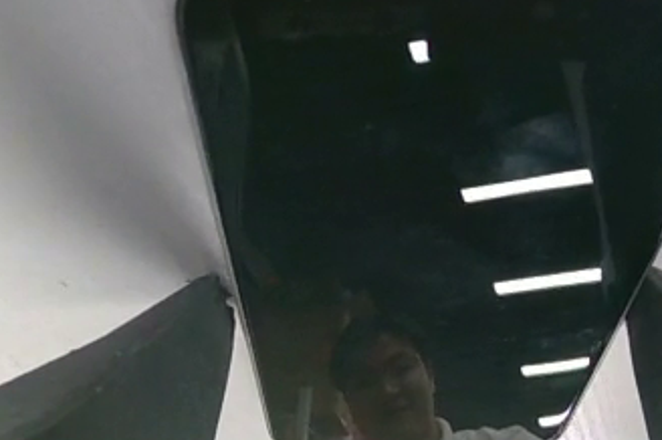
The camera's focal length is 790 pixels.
Prompt: Find the phone. Give the pixel, then the depth in centimetres. Not visible? Then just say "NOT_FOUND".
Response: column 453, row 180, 11.3 cm

